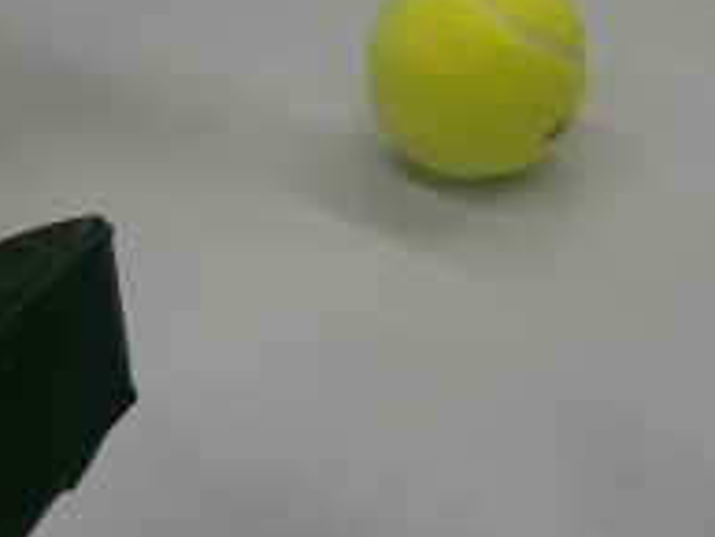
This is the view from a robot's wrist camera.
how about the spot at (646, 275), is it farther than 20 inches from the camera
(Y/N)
N.
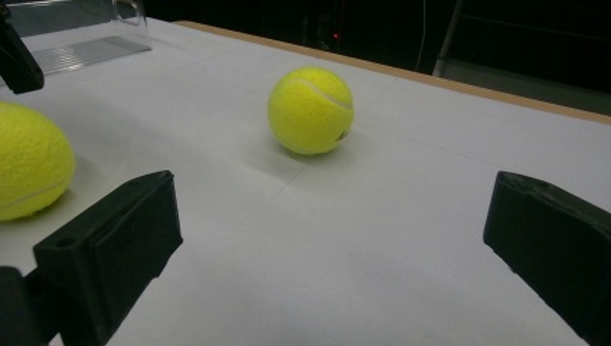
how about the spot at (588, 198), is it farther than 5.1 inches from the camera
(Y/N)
Y.
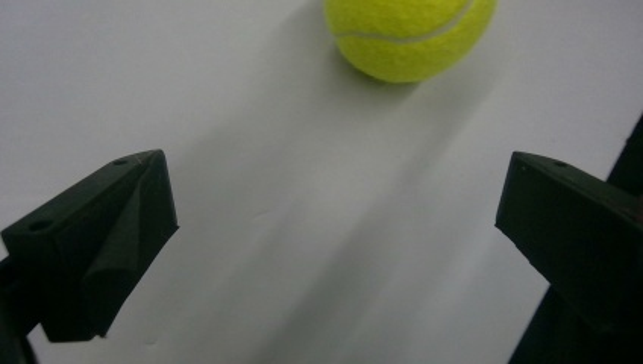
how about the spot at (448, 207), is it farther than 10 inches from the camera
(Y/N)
N.
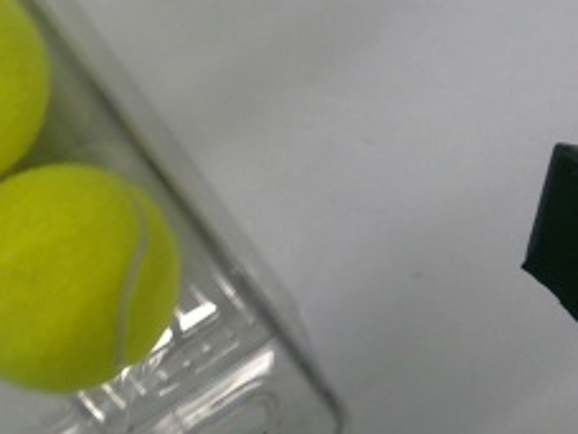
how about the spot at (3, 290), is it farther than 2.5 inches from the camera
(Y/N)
Y.
